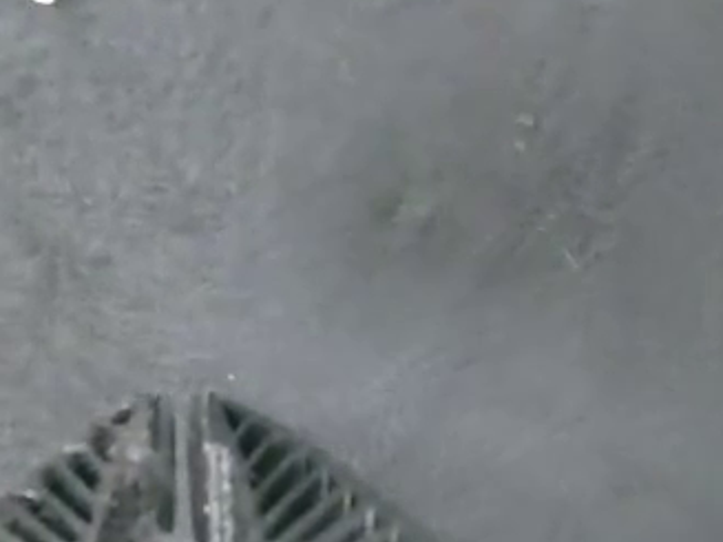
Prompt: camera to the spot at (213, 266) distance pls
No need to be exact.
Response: roughly 15 centimeters

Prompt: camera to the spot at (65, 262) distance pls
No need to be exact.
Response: roughly 15 centimeters

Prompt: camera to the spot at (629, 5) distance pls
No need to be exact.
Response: roughly 15 centimeters

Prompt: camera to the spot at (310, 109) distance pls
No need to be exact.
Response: roughly 15 centimeters

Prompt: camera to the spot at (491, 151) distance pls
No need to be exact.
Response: roughly 15 centimeters

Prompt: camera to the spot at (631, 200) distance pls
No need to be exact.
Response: roughly 16 centimeters

